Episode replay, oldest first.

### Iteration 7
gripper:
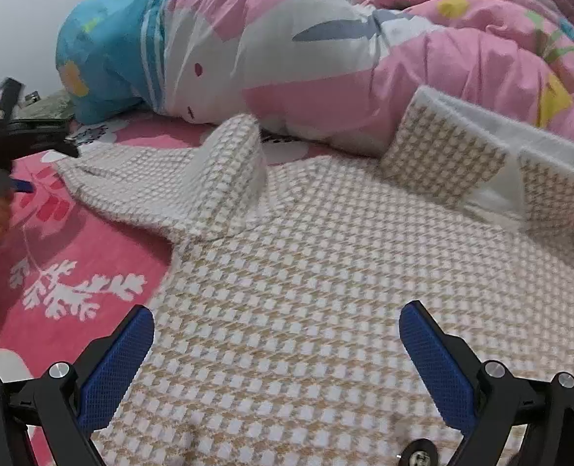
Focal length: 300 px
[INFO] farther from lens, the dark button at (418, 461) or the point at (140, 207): The point at (140, 207)
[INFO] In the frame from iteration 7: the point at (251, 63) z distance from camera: 34.6 centimeters

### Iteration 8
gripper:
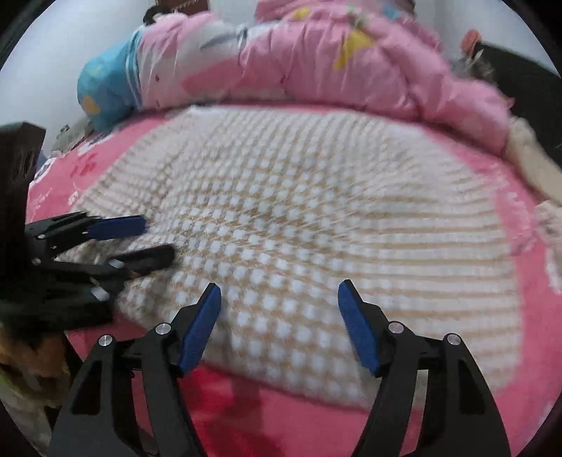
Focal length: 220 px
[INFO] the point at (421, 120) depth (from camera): 35.5 centimeters
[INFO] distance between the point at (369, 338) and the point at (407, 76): 49.2 centimeters
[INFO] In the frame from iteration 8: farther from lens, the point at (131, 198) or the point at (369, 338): The point at (131, 198)
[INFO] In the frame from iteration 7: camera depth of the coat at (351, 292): 20.7 centimeters
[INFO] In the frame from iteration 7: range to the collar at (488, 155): 24.1 centimeters
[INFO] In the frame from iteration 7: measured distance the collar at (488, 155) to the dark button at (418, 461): 26.4 centimeters
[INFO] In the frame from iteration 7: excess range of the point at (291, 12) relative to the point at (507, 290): 9.9 centimeters
